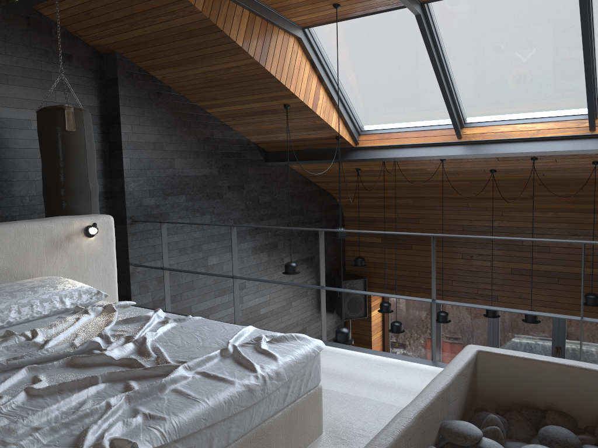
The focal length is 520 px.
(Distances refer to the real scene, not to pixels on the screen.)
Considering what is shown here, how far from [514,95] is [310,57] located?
216 cm

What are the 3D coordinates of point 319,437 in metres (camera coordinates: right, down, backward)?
(0.09, 0.95, -2.29)

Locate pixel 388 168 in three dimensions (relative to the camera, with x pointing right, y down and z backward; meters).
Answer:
(1.23, -0.74, -7.10)

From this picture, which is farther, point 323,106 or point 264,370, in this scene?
point 323,106

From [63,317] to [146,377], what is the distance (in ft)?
3.60

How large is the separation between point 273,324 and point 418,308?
294 centimetres

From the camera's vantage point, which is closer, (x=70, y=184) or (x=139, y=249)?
(x=70, y=184)

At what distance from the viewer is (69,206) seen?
164 inches

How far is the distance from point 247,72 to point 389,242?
15.0ft

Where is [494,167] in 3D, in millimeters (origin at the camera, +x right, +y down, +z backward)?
(2411, -680, -6373)

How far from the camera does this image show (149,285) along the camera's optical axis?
222 inches

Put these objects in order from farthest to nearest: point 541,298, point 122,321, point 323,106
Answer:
point 541,298 > point 323,106 > point 122,321

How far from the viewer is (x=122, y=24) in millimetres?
4678

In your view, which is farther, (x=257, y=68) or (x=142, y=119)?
(x=142, y=119)

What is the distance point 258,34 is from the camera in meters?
4.89

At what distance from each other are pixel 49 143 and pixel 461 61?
3912mm

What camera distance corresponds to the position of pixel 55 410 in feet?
5.39

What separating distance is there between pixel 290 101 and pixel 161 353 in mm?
3976

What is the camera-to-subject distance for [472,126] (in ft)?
19.0

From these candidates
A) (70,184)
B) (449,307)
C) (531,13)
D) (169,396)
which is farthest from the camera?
(449,307)

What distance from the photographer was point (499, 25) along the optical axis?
4.75 metres

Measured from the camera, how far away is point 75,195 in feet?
13.7

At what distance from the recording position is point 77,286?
299cm
